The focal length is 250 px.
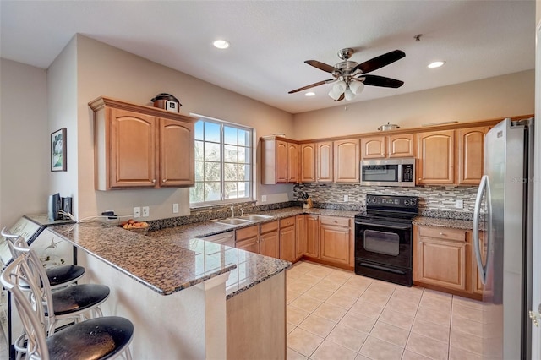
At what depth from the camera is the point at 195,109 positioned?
10.7 ft

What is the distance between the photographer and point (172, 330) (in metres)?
1.28

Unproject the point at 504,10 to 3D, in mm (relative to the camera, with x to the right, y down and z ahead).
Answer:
(1811, -1314, 1924)

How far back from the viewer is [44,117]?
288 centimetres

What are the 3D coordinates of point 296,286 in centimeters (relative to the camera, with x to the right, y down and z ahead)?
(35, 144, 338)

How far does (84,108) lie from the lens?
90.3 inches

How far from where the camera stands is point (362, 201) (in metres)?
4.26

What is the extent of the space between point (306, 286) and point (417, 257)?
5.02 feet

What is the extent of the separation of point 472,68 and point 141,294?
13.4 ft

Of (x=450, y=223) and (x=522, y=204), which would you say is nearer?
(x=522, y=204)

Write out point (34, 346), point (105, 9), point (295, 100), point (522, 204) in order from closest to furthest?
point (34, 346) → point (522, 204) → point (105, 9) → point (295, 100)

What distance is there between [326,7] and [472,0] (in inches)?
41.5

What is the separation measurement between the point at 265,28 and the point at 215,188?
2227 mm

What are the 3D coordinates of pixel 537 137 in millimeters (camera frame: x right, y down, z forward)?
(1137, -182, 1059)

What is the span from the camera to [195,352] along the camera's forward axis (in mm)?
1115

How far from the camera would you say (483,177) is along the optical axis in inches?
67.9

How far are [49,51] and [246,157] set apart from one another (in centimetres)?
267

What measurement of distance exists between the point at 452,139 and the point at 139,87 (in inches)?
152

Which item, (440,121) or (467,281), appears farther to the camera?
(440,121)

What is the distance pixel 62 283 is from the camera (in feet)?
6.03

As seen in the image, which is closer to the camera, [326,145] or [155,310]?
[155,310]

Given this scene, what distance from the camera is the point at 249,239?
328 centimetres

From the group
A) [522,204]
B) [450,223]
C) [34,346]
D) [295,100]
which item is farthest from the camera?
[295,100]
